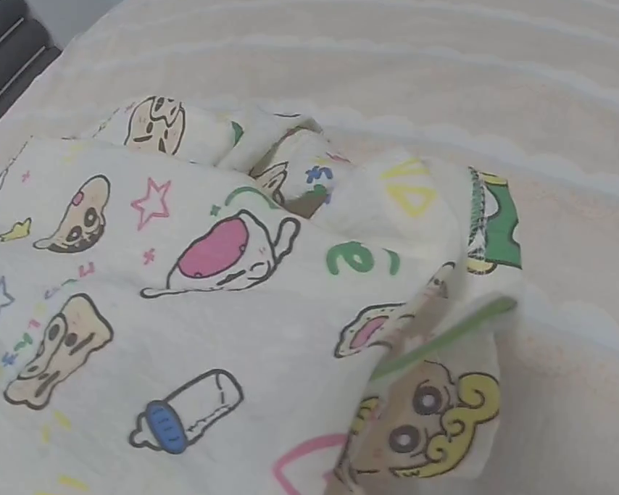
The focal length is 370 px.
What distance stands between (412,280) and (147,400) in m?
0.090

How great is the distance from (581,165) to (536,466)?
14.0 cm

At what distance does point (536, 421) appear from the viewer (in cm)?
9.9

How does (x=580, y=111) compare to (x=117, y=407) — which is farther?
(x=580, y=111)

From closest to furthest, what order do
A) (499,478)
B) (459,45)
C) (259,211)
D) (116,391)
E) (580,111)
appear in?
(499,478) → (116,391) → (259,211) → (580,111) → (459,45)

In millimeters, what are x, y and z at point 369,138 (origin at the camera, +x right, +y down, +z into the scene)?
(29, -56, 194)

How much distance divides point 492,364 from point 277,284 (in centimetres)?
7.3

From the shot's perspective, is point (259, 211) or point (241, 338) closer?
point (241, 338)

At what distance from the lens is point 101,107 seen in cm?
32.3

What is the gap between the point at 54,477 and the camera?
0.093 meters

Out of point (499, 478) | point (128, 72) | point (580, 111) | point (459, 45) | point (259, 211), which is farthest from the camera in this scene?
point (128, 72)

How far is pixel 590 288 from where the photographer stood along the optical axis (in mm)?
120

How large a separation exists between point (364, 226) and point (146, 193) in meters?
0.106

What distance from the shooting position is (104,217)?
0.584 ft

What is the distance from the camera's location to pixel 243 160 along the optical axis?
0.593ft

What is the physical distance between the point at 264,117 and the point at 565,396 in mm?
178

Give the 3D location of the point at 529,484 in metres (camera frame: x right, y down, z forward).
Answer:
(0.069, 0.072, 0.088)

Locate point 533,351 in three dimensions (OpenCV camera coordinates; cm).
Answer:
(7.8, 3.3, 11.3)

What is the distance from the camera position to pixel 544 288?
0.411ft

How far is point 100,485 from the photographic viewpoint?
3.64 inches

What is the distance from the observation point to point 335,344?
102 millimetres

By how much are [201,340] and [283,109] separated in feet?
0.512
